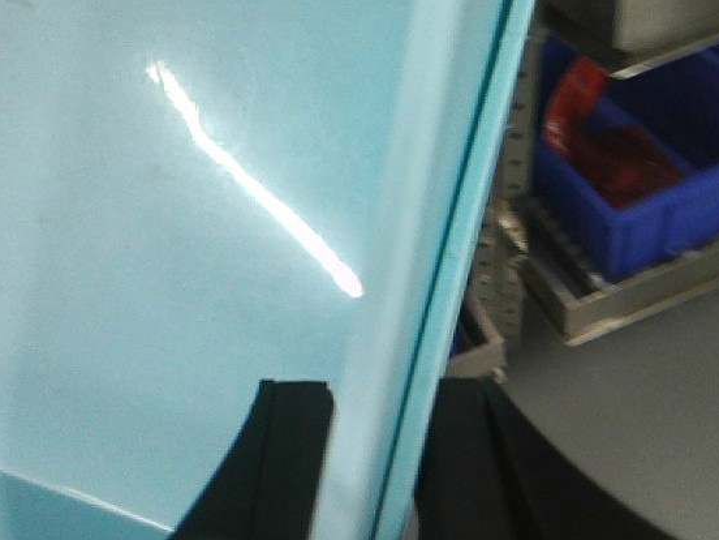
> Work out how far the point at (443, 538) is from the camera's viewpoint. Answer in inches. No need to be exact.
Around 3 inches.
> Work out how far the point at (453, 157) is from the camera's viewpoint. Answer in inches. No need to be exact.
Around 4 inches.
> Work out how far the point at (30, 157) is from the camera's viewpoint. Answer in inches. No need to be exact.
Around 8 inches.
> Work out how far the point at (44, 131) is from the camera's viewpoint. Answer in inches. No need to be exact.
Around 8 inches.
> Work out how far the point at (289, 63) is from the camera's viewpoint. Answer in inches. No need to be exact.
Around 8 inches.
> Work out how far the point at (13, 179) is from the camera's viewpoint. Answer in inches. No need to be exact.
Around 9 inches.
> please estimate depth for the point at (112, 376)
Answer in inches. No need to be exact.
Around 9 inches.
